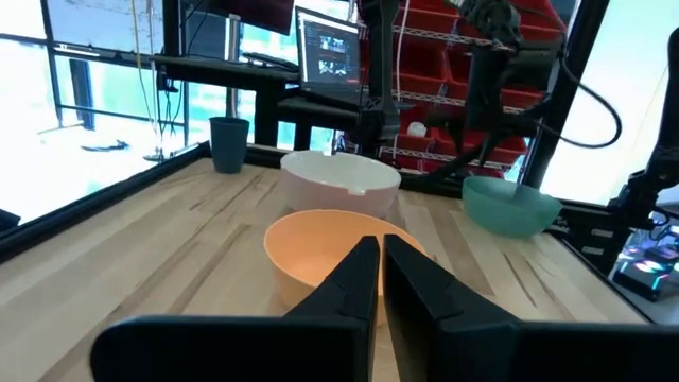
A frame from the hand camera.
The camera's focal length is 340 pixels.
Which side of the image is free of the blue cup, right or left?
Right
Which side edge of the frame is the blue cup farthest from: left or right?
Right
